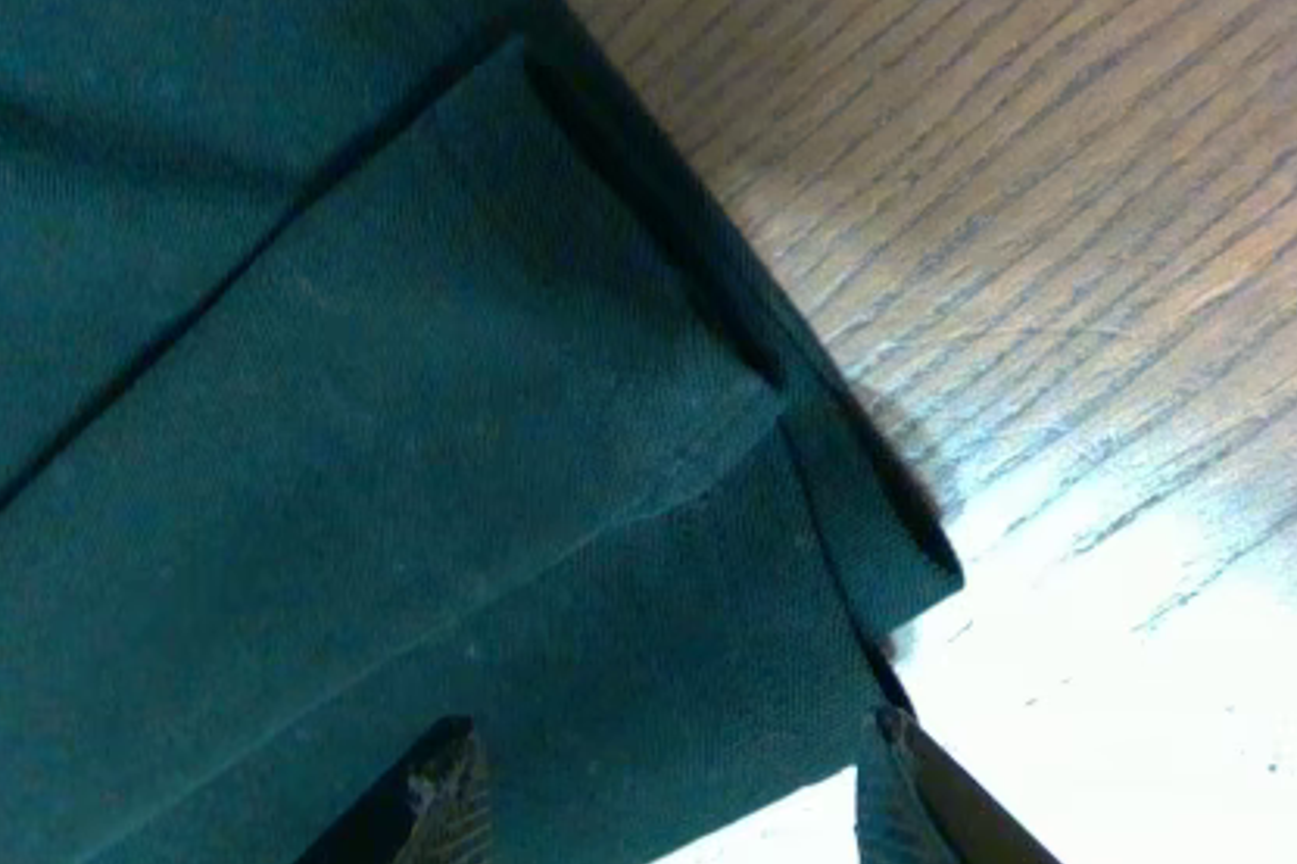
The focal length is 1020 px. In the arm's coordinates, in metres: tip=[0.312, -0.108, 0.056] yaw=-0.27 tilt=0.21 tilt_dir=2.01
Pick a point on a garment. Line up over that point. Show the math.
Garment: at (269, 422)
Going straight down, the gripper lands at: (727, 529)
Error right in the image ≈ -0.075 m
Error up in the image ≈ 0.015 m
Image right, in the arm's axes = (cos(yaw), sin(yaw)) = (cos(-0.27), sin(-0.27)) = (0.964, -0.267)
Image up, in the arm's axes = (-sin(yaw), cos(yaw)) = (0.267, 0.964)
Move = error right × image right + error up × image up = -0.075 × (0.964, -0.267) + 0.015 × (0.267, 0.964) = (-0.068, 0.034) m
Goal = tip + move = (0.312, -0.108) + (-0.068, 0.034) = (0.244, -0.074) m
Length of the move = √((-0.068)² + 0.034²) = 0.076 m
Lined up to begin with (within 0.02 m)? 0.076 ≥ 0.02, so no
